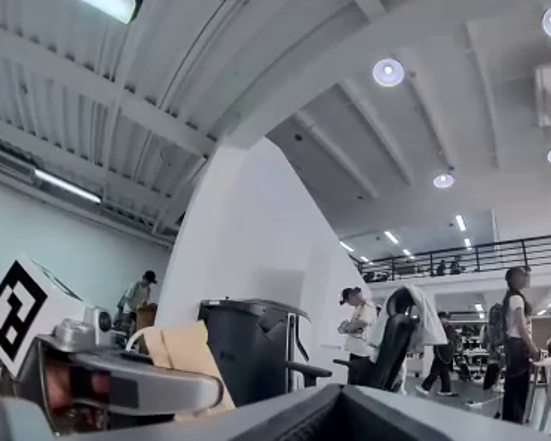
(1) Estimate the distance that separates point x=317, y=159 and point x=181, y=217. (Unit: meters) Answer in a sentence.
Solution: The actual distance between point x=317, y=159 and point x=181, y=217 is close to 4.14 m.
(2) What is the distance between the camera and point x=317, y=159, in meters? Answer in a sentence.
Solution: The depth at point x=317, y=159 is 6.46 m.
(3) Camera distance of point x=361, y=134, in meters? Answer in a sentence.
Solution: By my estimate, point x=361, y=134 is 5.63 m from the camera.
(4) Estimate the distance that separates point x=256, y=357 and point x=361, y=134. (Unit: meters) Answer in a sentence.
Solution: Taking depth into account, point x=256, y=357 and point x=361, y=134 are 5.92 m apart.
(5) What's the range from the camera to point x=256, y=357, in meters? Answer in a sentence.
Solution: From the viewpoint of this photo, point x=256, y=357 is 1.13 m away.
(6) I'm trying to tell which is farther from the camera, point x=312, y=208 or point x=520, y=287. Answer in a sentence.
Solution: Out of point x=312, y=208 and point x=520, y=287, the one further from the camera is point x=312, y=208.
